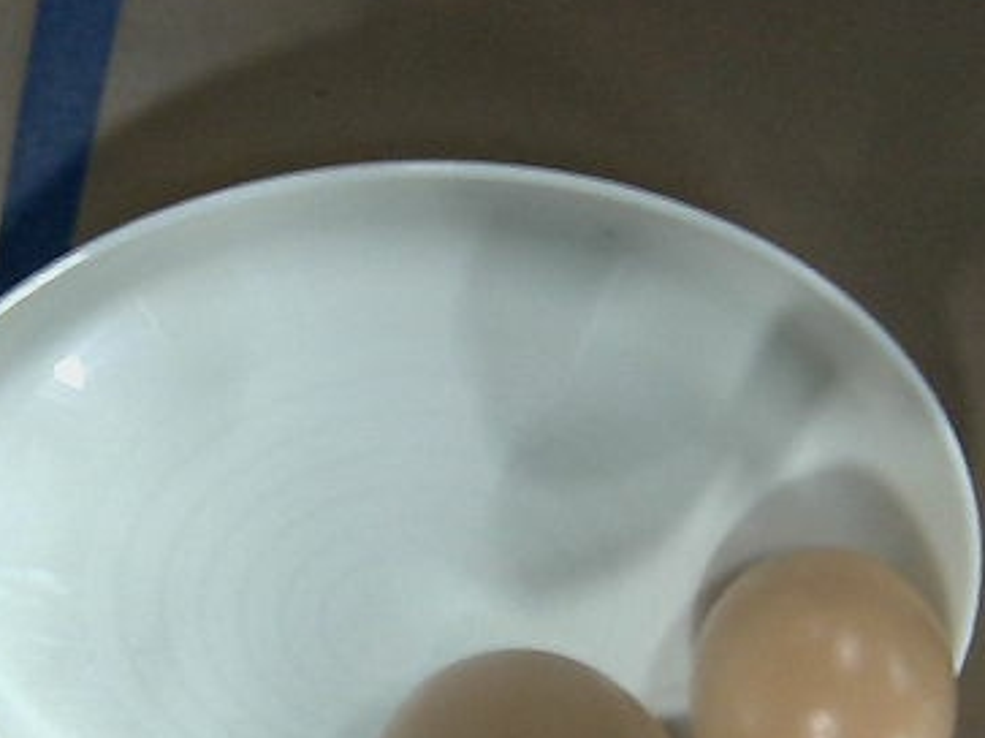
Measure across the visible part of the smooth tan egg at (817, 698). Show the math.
Actual size ~ 4.0 cm
Endpoints: (692, 690), (952, 707)
Size in pixels = sqrt((952 - 692)**2 + (707 - 690)**2) = 261 px
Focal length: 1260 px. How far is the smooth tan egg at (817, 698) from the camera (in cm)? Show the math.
Distance from the camera = focal length * actual size / size in pixels = 1260 * 4.0 / 261 = 19.3 cm
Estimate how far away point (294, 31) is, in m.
0.16
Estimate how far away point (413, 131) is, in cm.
17.1
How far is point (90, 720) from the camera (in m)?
0.23
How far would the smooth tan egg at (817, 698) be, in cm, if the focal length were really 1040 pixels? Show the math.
Distance from the camera = focal length * actual size / size in pixels = 1040 * 4.0 / 261 = 15.9 cm
